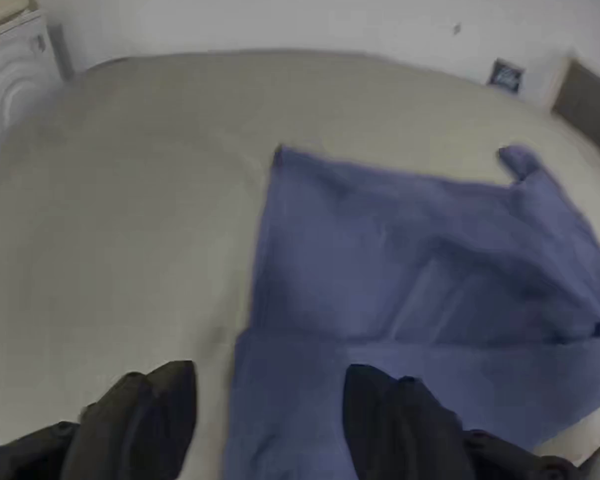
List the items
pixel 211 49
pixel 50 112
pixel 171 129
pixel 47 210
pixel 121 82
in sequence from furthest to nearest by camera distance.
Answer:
pixel 211 49 → pixel 121 82 → pixel 50 112 → pixel 171 129 → pixel 47 210

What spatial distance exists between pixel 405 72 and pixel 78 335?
103.2cm

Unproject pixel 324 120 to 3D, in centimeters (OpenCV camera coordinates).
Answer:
(4.6, -21.0, 46.8)

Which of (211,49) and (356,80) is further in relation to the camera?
(211,49)

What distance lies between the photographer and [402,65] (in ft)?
2.858

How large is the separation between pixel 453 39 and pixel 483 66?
187 mm

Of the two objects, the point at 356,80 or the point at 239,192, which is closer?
the point at 239,192

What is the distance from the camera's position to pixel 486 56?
2.763 ft

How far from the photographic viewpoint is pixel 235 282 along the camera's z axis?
252 millimetres

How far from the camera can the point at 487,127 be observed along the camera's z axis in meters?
0.559

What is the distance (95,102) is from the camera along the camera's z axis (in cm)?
54.7

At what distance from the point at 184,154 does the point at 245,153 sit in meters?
0.091

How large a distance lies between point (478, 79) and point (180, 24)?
47.08 inches

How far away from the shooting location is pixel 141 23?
0.741 meters

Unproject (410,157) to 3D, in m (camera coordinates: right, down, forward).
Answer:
(0.173, -0.128, 0.411)

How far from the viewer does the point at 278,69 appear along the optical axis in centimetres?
68.7

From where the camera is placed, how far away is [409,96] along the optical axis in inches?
24.34

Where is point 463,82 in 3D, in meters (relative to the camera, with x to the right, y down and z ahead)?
(0.627, -0.593, 0.850)

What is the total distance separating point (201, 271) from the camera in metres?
0.257

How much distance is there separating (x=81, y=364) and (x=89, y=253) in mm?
129

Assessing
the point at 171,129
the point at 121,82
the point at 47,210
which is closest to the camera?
the point at 47,210

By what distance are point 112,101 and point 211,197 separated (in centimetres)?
51.5

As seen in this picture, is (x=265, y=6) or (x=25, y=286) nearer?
(x=25, y=286)
